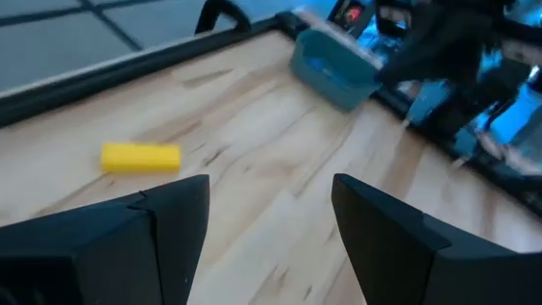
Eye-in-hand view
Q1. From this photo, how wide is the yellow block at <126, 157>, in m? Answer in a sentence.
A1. Width-wise, the yellow block at <126, 157> comes in at 0.026 m.

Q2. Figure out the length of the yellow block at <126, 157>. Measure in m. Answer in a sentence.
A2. The object referred to as the yellow block at <126, 157> is roughly 0.074 m long.

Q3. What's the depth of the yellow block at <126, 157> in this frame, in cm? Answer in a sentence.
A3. The z-distance from the camera to the yellow block at <126, 157> is 29.7 cm.

